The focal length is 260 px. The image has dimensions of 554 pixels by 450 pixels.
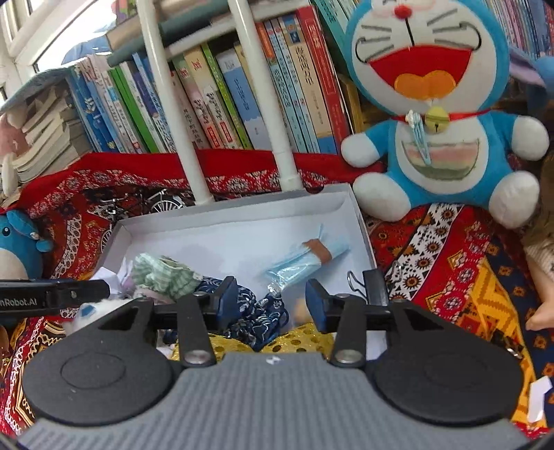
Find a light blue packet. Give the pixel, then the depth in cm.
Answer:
[305,256], 21.9 cm

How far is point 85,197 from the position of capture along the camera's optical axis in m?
0.312

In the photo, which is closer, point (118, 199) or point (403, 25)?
point (403, 25)

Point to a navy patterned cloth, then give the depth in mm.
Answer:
(256,318), 180 mm

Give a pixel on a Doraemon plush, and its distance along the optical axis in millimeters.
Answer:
(436, 114), 174 millimeters

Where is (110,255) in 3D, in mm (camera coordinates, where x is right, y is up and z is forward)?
(-205, -43, 276)

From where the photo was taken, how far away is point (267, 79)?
239 millimetres

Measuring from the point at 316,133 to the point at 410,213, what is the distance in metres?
0.159

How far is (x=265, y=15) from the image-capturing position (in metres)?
0.224

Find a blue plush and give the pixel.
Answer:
(17,249)

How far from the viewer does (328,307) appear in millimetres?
94

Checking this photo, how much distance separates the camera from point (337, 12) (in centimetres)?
23.5

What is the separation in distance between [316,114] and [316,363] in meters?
0.308

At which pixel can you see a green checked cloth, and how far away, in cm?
(166, 273), 18.7 cm

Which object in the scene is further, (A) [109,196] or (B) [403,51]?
(A) [109,196]

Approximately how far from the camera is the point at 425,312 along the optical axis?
7.5 centimetres

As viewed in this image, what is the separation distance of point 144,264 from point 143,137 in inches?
8.64

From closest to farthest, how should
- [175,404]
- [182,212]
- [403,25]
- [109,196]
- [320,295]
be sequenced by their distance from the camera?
[175,404], [320,295], [403,25], [182,212], [109,196]

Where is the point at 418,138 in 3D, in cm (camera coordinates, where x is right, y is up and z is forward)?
(12.9, 7.4, 19.7)

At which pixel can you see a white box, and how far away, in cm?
(242, 215), 28.4 cm

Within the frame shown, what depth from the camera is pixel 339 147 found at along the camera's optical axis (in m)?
0.311

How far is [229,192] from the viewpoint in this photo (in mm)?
323

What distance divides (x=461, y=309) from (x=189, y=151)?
12.40 inches
